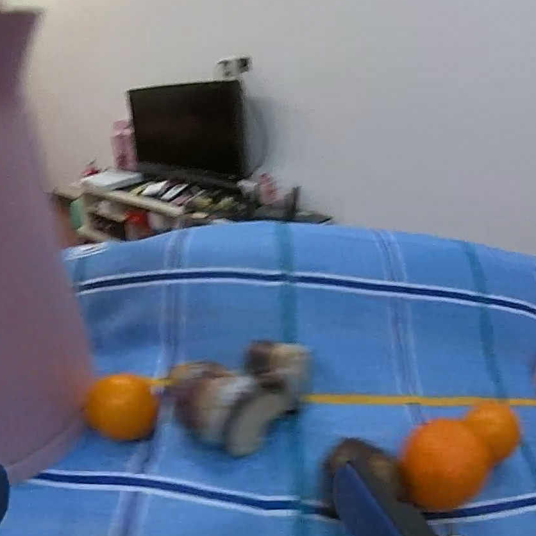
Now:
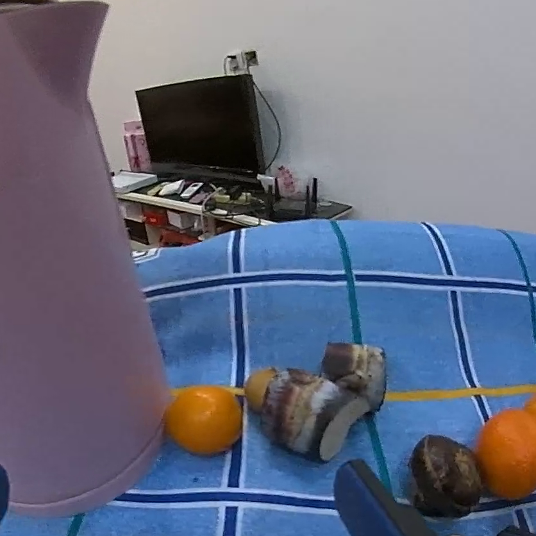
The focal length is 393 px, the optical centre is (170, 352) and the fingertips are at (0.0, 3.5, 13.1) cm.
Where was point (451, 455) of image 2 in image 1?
[364, 460]
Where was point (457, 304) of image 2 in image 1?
[400, 310]
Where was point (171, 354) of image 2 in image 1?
[106, 344]
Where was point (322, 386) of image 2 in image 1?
[235, 380]
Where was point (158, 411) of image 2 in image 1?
[79, 397]
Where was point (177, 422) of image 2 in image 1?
[92, 407]
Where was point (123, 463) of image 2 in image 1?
[40, 443]
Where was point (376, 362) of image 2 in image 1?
[298, 361]
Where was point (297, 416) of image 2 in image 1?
[206, 408]
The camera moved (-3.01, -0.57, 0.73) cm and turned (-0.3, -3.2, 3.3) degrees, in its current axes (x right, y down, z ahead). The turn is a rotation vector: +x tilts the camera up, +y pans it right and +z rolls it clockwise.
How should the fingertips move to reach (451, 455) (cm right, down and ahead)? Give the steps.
In image 1: (364, 460)
Lens distortion: too large to triangulate
Depth ~ 13.7 cm
Right of the camera ~ 12.5 cm
Down from the camera ~ 4.6 cm
Offset = (right, down, depth) - fingertips = (12.5, 4.6, 13.7) - (0.0, 3.5, 13.1) = (12.5, 1.1, 0.6) cm
Would the fingertips close on that exact spot? no
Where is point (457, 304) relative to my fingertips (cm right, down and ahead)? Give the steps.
In image 1: (400, 310)
Lens distortion: too large to triangulate
Depth ~ 21.4 cm
Right of the camera ~ 19.6 cm
Down from the camera ~ -3.3 cm
Offset = (right, down, depth) - fingertips = (19.6, -3.3, 21.4) - (0.0, 3.5, 13.1) = (19.6, -6.8, 8.3) cm
Would the fingertips close on that exact spot? no
